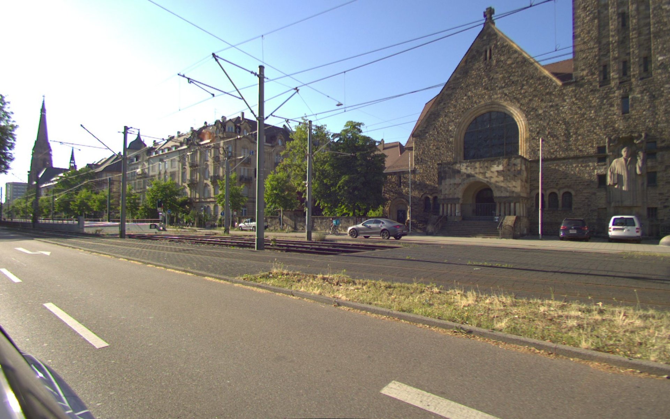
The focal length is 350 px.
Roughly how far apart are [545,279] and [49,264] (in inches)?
530

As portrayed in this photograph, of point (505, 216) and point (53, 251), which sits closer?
point (53, 251)

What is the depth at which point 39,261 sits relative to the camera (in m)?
11.5

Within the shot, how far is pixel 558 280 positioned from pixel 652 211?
2797 cm

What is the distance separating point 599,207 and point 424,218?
15.5m

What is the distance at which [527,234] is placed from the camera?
31.1 meters

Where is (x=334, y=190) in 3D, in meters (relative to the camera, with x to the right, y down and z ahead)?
(0.52, -2.12, 42.59)

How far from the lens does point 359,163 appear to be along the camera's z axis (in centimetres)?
3697

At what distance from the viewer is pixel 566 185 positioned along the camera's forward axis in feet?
99.3

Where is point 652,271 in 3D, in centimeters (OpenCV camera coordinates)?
(808, 154, 873)

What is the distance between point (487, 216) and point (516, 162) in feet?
21.1

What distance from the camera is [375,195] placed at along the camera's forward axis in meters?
40.4

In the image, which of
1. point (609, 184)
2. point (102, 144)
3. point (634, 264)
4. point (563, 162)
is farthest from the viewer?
point (563, 162)

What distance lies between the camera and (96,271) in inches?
365

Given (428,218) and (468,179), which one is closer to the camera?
(468,179)

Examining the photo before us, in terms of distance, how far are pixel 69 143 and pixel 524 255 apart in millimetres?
25526

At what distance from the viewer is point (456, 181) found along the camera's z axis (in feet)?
108

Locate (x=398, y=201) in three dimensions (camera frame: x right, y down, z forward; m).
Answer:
(8.09, -0.73, 41.22)

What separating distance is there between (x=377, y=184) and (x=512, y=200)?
1404cm

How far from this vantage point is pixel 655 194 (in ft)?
87.3

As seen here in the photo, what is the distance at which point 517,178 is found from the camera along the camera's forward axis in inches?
1166

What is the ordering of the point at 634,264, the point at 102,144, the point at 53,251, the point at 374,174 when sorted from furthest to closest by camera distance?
the point at 374,174
the point at 102,144
the point at 53,251
the point at 634,264

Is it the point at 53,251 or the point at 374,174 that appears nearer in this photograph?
the point at 53,251
